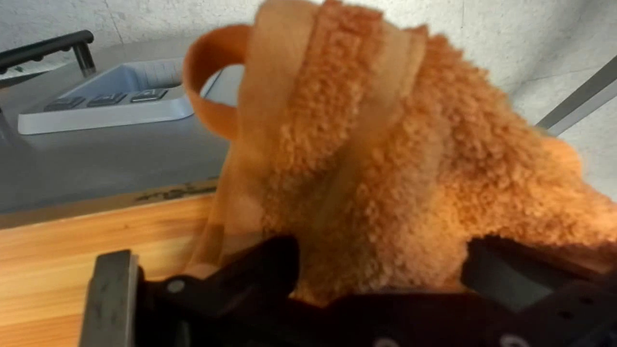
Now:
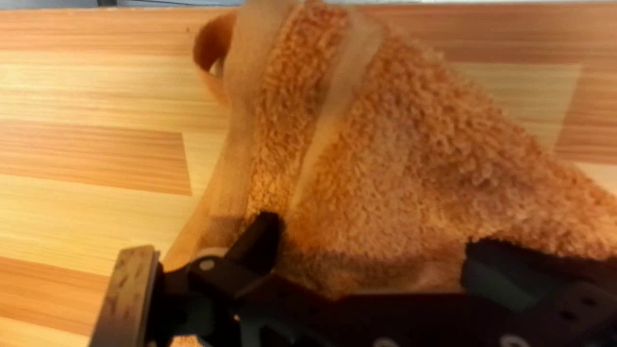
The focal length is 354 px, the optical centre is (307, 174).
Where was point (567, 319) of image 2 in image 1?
on the gripper
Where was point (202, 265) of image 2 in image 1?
on the gripper
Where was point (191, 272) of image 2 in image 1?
on the gripper
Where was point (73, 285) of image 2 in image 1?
out of view
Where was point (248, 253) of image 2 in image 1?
on the gripper
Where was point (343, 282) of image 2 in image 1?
out of view
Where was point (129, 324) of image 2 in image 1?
on the gripper
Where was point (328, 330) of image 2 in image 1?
on the gripper
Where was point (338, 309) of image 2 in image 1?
on the gripper
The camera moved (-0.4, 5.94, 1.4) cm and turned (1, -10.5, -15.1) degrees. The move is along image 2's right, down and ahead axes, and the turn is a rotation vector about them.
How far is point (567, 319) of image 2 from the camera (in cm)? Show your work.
In image 1: it moves with the camera, so can't triangulate
Depth: about 7.5 cm
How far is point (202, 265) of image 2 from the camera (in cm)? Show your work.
In image 1: it moves with the camera, so can't triangulate
Depth: about 10.2 cm
